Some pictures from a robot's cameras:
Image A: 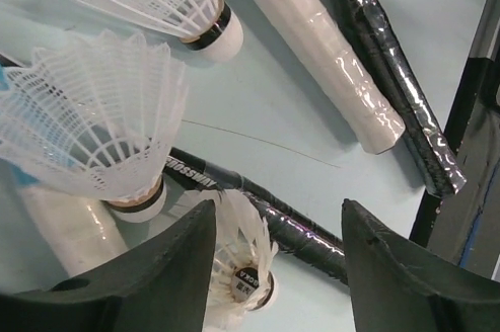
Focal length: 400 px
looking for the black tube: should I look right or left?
right
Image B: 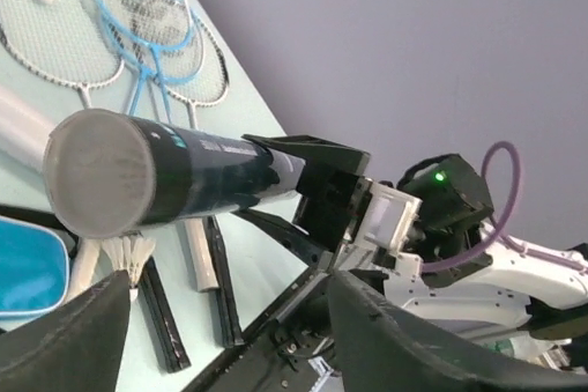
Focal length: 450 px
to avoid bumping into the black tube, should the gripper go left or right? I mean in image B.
right
